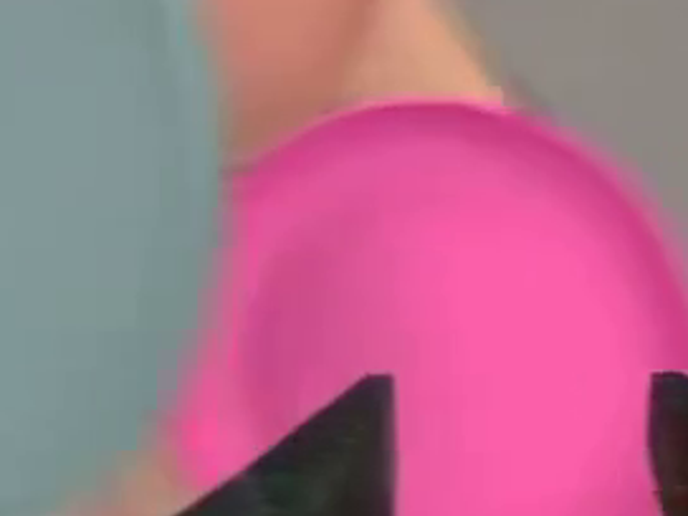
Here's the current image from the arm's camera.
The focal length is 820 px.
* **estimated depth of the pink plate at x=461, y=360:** 0.31 m
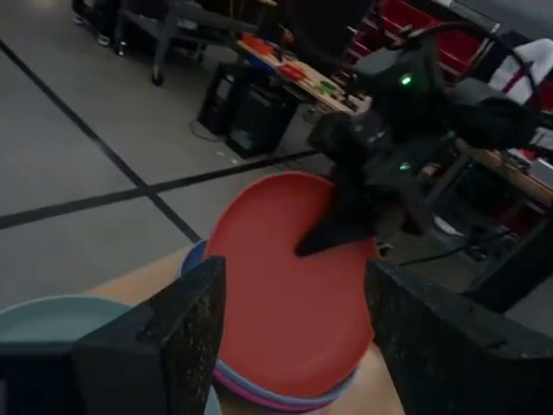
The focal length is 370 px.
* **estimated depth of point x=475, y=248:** 2.97 m
